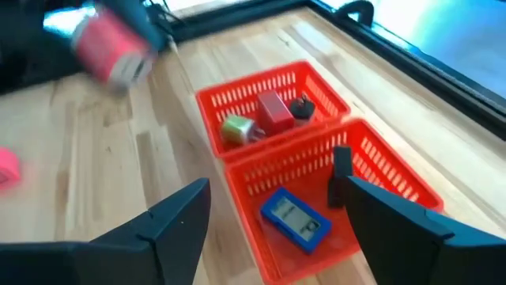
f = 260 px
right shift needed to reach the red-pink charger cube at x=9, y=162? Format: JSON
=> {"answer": false}
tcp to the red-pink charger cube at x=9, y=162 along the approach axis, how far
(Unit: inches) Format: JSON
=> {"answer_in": 8}
